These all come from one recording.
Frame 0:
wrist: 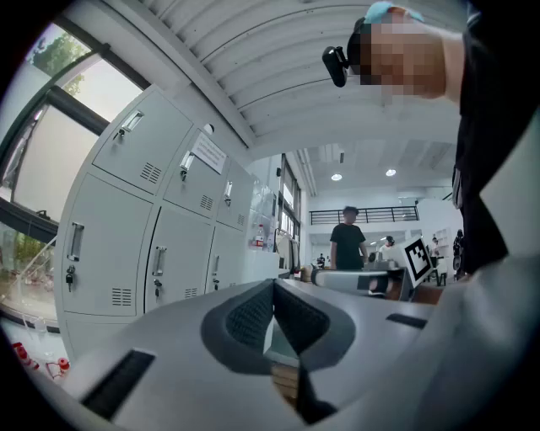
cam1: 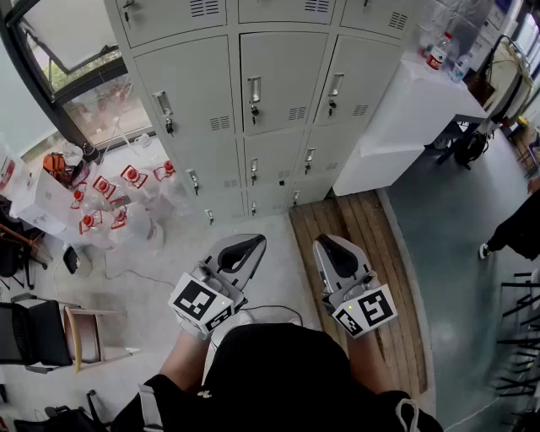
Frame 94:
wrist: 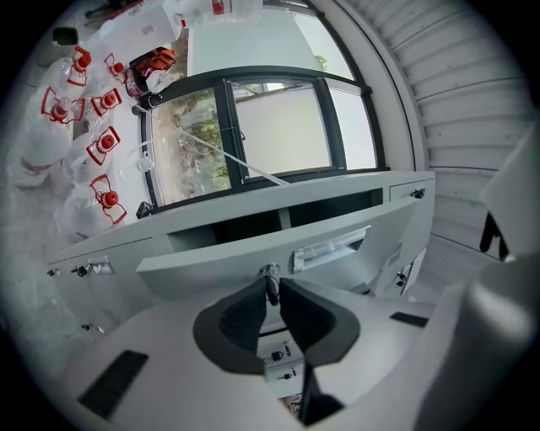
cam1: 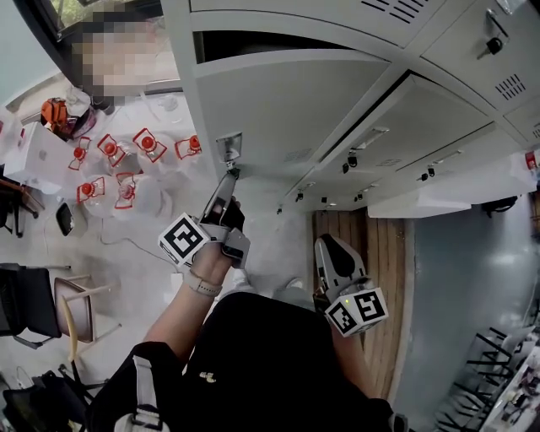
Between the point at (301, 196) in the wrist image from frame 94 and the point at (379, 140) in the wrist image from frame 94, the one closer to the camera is the point at (301, 196) in the wrist image from frame 94.
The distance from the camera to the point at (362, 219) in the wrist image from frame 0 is 4.8 meters.
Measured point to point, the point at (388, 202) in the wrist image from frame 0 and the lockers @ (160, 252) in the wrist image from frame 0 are 6.7 meters apart.
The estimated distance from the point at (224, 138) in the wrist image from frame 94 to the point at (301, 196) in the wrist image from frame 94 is 0.8 meters.
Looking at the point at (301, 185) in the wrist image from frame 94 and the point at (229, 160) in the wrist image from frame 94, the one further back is the point at (229, 160) in the wrist image from frame 94.
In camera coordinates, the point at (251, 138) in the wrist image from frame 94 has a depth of 0.9 meters.
